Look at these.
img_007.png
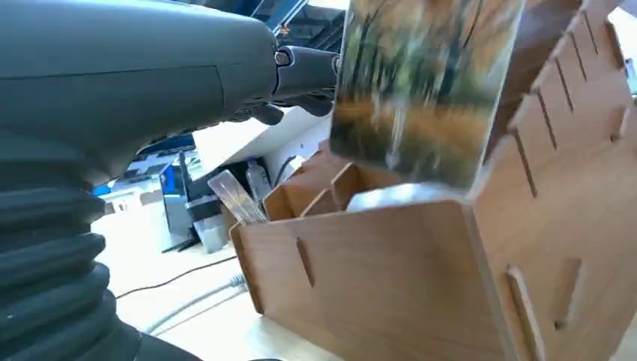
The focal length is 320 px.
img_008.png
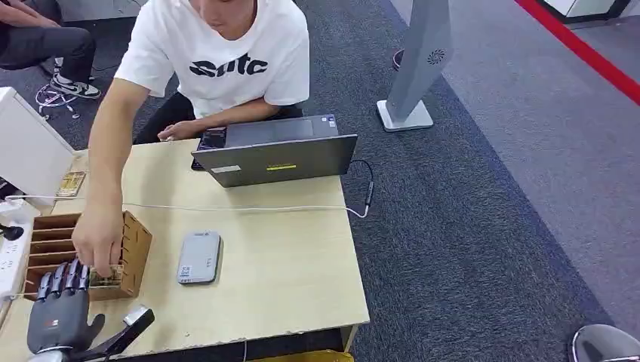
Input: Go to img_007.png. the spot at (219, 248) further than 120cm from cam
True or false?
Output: False.
